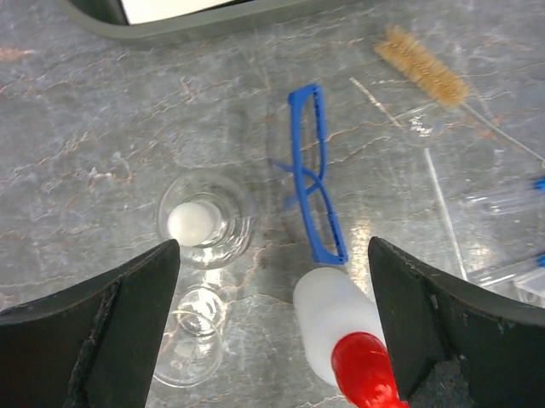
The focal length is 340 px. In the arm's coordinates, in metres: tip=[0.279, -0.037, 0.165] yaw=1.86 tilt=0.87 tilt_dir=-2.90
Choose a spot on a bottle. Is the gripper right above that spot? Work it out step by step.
Bottle: at (337, 318)
Where the gripper would land: (267, 224)
Error right in the image ≈ 0.042 m
Error up in the image ≈ -0.052 m
Image right, in the arm's axes = (cos(yaw), sin(yaw)) = (cos(1.86), sin(1.86)) = (-0.285, 0.958)
Image up, in the arm's axes = (-sin(yaw), cos(yaw)) = (-0.958, -0.285)
Move = error right × image right + error up × image up = 0.042 × (-0.285, 0.958) + (-0.052) × (-0.958, -0.285) = (0.038, 0.055) m
Target = tip + move = (0.279, -0.037) + (0.038, 0.055) = (0.317, 0.018) m
Distance to move = √(0.038² + 0.055²) = 0.067 m
Lined up (within 0.02 m)? 0.067 ≥ 0.02, so no
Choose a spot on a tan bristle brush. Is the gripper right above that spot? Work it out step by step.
Tan bristle brush: at (400, 48)
Where the gripper would land: (267, 224)
Error right in the image ≈ 0.113 m
Error up in the image ≈ 0.149 m
Image right, in the arm's axes = (cos(yaw), sin(yaw)) = (cos(1.86), sin(1.86)) = (-0.285, 0.958)
Image up, in the arm's axes = (-sin(yaw), cos(yaw)) = (-0.958, -0.285)
Move = error right × image right + error up × image up = 0.113 × (-0.285, 0.958) + 0.149 × (-0.958, -0.285) = (-0.175, 0.066) m
Target = tip + move = (0.279, -0.037) + (-0.175, 0.066) = (0.104, 0.029) m
Distance to move = √((-0.175)² + 0.066²) = 0.187 m
Lined up (within 0.02 m)? 0.187 ≥ 0.02, so no
